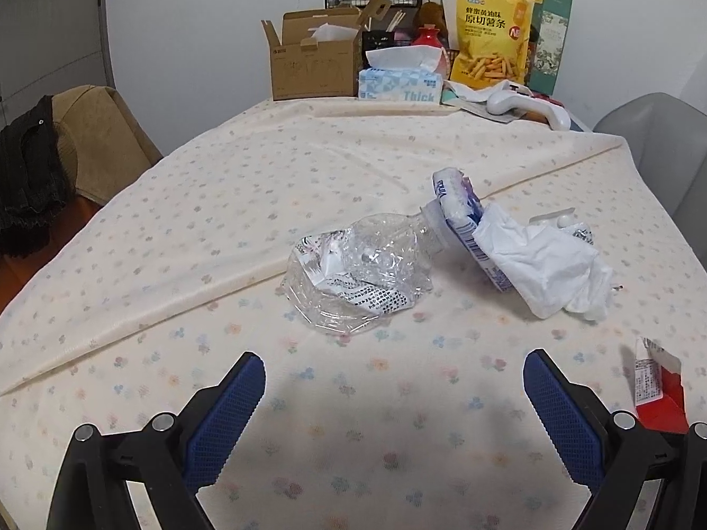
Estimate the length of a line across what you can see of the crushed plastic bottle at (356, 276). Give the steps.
Real span: about 9.3 cm
Opposite edges: (288, 298), (429, 253)
Span in the image = sqrt((429 - 288)^2 + (298 - 253)^2) = 148 px
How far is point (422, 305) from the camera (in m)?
0.197
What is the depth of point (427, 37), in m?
0.556
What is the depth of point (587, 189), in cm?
33.3
